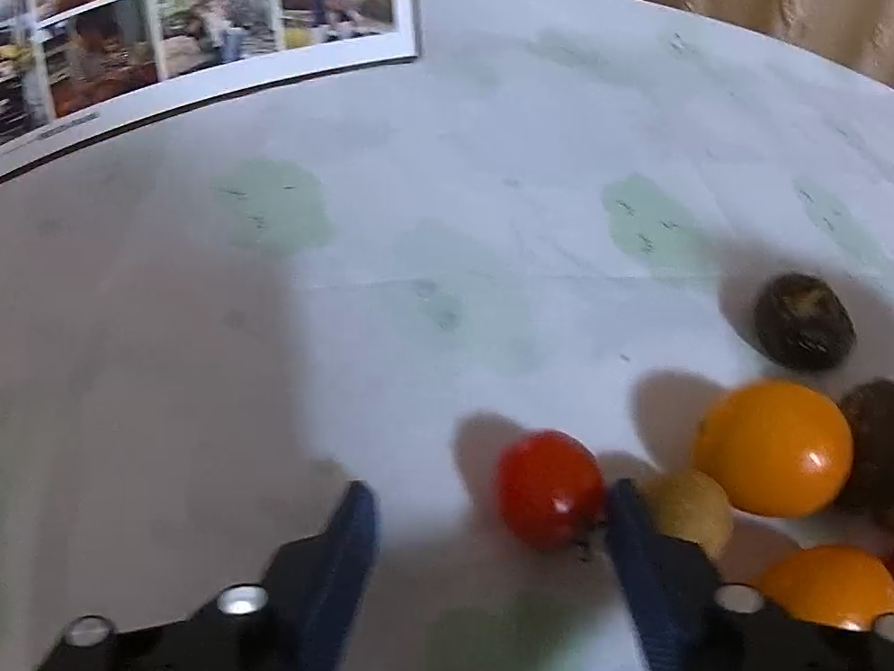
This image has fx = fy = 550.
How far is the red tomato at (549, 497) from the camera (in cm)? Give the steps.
Physical size: about 2.8 cm
Edge pixels: (549, 430), (549, 552)
Size in pixels = 552 - 430 = 122 px
Distance = focal length * physical size / size in pixels = 550 * 2.8 / 122 = 12.6 cm
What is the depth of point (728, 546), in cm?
13.4
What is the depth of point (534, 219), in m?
0.21
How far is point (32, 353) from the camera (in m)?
0.14
